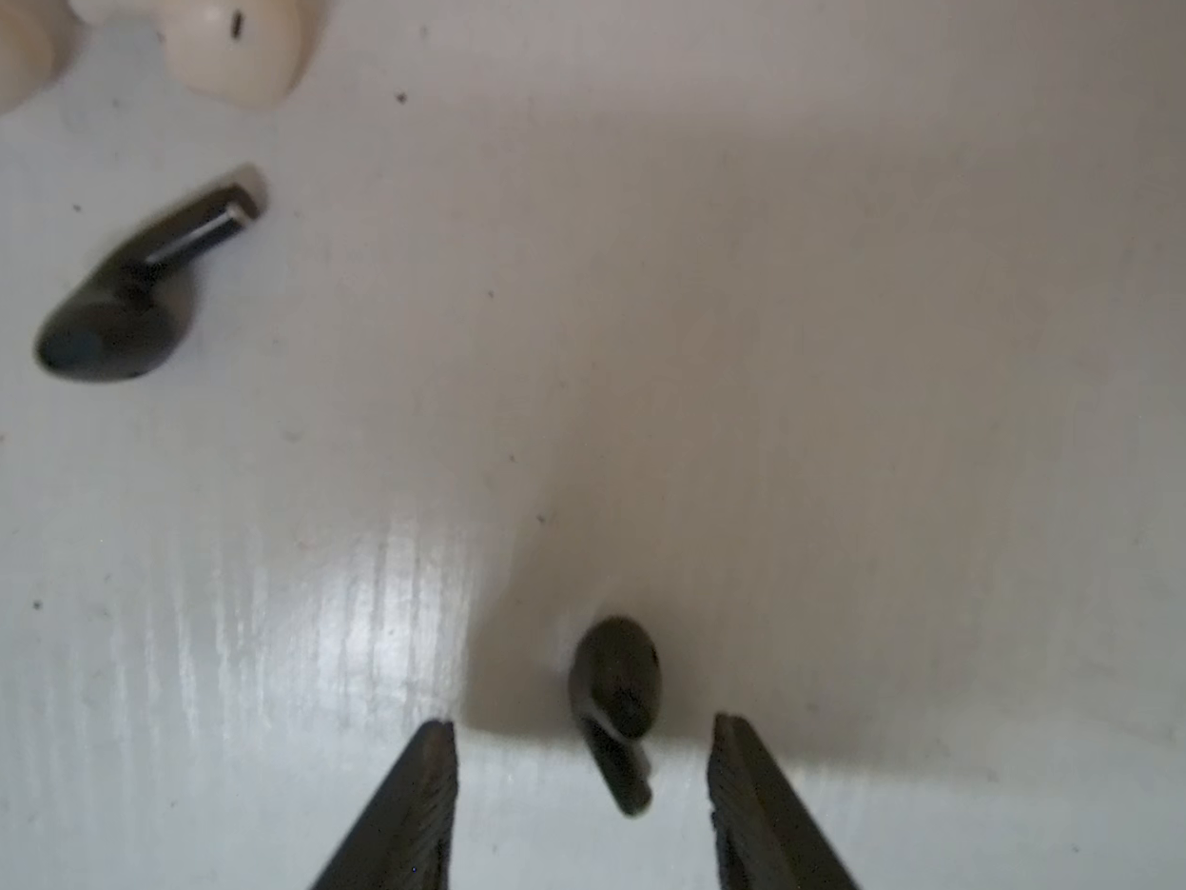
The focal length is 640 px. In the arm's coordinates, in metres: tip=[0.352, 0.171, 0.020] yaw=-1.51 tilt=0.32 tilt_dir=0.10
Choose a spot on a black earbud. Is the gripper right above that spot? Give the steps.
Black earbud: pixel (112, 330)
Going straight down, the gripper lands at: (577, 725)
Error right in the image ≈ -0.059 m
Error up in the image ≈ 0.059 m
Image right, in the arm's axes = (cos(yaw), sin(yaw)) = (cos(-1.51), sin(-1.51)) = (0.061, -0.998)
Image up, in the arm's axes = (-sin(yaw), cos(yaw)) = (0.998, 0.061)
Move = error right · image right + error up · image up = -0.059 · (0.061, -0.998) + 0.059 · (0.998, 0.061) = (0.055, 0.062) m
New position = tip + move = (0.352, 0.171) + (0.055, 0.062) = (0.407, 0.233) m
Distance to move = √(0.055² + 0.062²) = 0.083 m
Lined up (within 0.02 m)? 0.083 ≥ 0.02, so no
